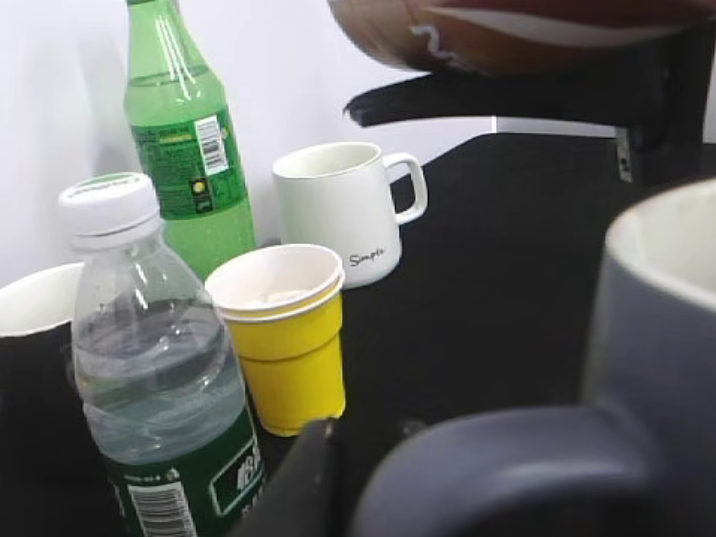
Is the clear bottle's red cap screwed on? The clear bottle's cap is on, but it's white, not red.
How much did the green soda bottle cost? I can't tell its price from the photo.
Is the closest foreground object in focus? No, it's blurry.
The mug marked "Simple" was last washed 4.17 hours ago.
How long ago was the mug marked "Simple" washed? 4.17 hours ago
Need depth of the white mug at column 340, row 211 from the camera. Roughly is fine. Reply in plain English. I'd say 0.51 metres.
Under 0.87 metres from the camera, the yellow paper cup at column 284, row 335? Answer yes or no. yes
